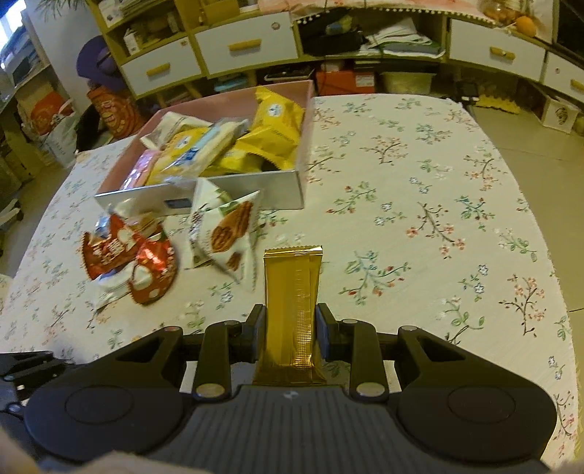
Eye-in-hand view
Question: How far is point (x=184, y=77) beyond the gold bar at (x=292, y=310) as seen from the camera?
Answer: 77.2 centimetres.

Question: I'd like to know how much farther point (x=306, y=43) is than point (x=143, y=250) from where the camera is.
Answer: 56.4 centimetres.

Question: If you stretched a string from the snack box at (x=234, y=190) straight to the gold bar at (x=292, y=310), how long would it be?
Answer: 13.7 centimetres.

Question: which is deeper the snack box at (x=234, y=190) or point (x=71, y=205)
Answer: Point (x=71, y=205).

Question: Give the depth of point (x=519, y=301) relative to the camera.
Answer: 15.8 centimetres.

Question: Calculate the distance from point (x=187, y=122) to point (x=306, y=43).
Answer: 75.0 centimetres.

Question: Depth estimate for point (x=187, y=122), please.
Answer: 31.9 centimetres.

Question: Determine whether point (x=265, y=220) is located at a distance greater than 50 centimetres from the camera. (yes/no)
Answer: No.

